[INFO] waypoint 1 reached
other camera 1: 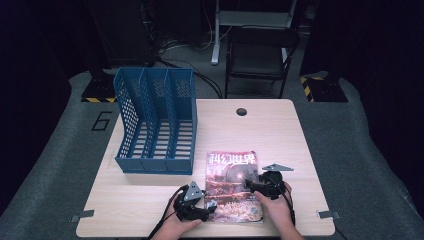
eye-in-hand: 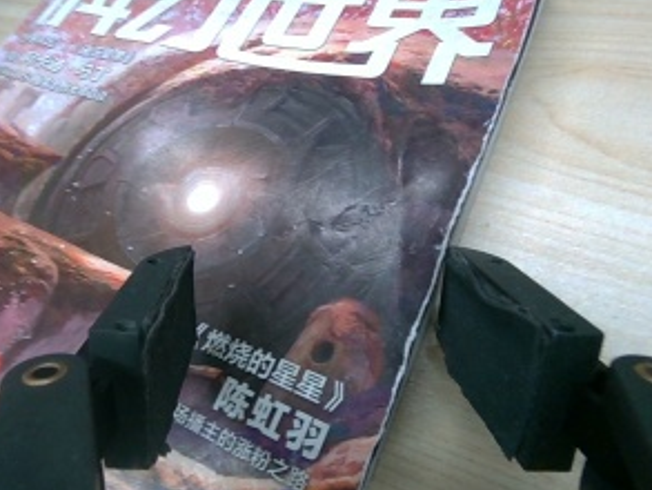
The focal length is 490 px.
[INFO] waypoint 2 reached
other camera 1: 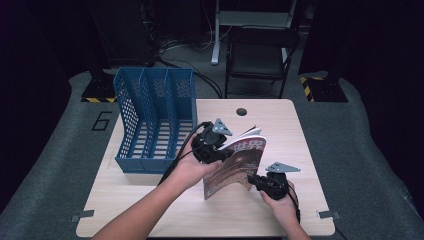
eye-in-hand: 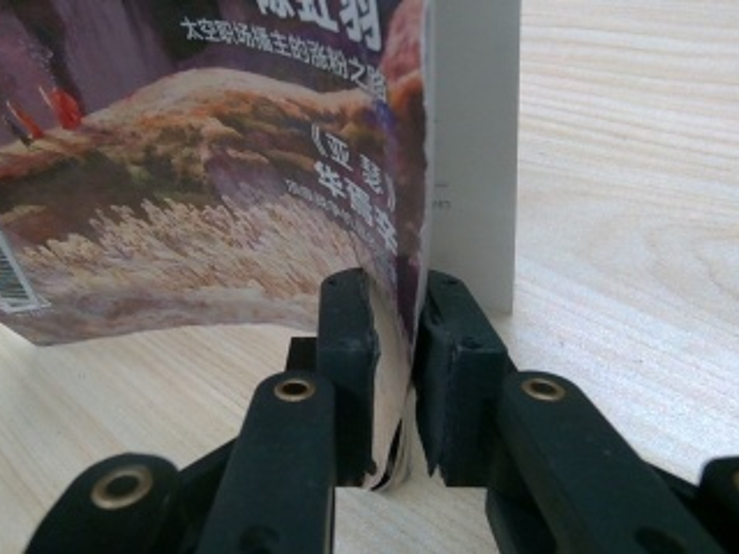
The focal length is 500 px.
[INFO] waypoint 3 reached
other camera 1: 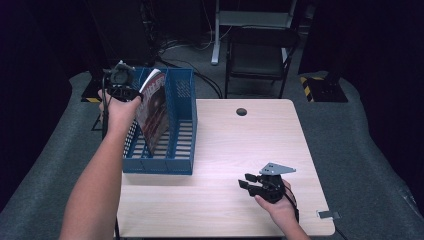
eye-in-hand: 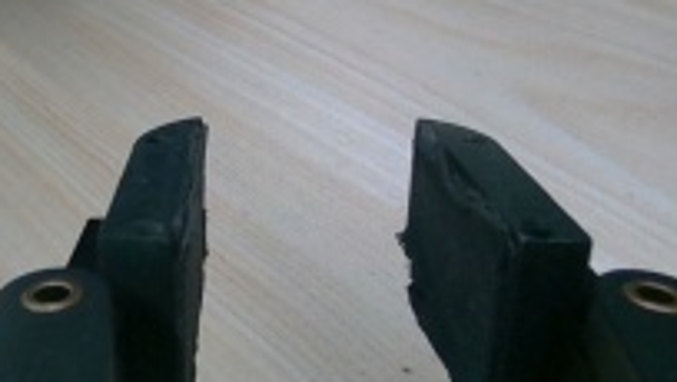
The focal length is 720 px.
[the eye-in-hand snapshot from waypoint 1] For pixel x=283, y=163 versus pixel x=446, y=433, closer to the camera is pixel x=446, y=433.
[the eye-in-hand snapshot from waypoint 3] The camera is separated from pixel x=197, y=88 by 23.1 cm.
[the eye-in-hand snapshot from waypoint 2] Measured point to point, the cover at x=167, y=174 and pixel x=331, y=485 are 7.3 cm apart.
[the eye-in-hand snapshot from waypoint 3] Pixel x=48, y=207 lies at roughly 21.0 cm from the camera.
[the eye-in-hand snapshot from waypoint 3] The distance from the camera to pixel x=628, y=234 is 18.9 cm.
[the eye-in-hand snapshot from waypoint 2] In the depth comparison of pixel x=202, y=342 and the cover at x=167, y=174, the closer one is the cover at x=167, y=174.
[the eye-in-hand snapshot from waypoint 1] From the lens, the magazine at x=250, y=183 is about 13.4 cm away.
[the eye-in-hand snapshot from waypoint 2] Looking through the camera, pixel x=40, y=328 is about 18.2 cm away.
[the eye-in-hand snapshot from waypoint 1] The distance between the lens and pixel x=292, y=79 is 15.1 cm.
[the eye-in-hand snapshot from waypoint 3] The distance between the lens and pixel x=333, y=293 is 18.7 cm.
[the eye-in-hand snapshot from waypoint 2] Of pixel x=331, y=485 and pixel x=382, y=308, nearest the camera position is pixel x=331, y=485.
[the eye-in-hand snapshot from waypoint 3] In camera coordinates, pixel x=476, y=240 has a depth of 8.3 cm.
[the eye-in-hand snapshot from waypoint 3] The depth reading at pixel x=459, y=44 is 23.0 cm.
